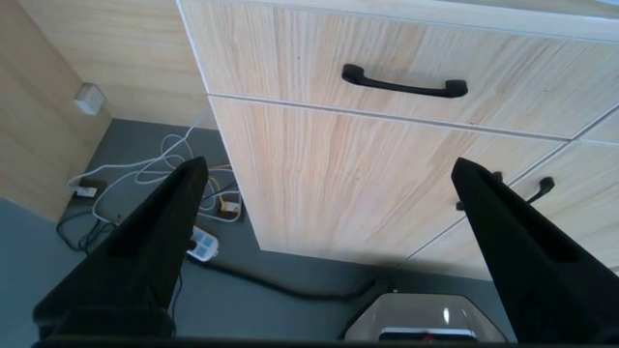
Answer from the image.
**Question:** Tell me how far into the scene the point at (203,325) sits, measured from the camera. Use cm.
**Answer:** Estimated at 90.2 cm.

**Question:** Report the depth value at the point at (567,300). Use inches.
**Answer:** Estimated at 2.9 in.

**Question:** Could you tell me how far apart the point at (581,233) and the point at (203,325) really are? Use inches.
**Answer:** Estimated: 36.5 in.

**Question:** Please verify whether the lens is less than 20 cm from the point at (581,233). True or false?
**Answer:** False

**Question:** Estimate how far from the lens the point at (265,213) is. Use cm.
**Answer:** I'd say 69.4 cm.

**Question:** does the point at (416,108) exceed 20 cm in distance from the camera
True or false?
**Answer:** True

